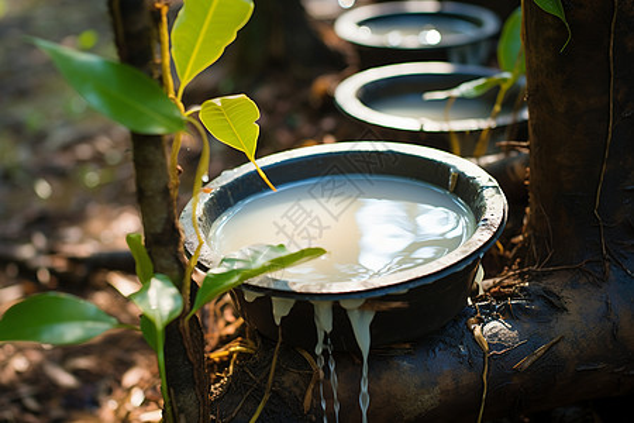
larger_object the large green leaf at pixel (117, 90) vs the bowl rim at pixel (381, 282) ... The bowl rim
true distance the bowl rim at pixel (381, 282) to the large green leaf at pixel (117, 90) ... 0.196 m
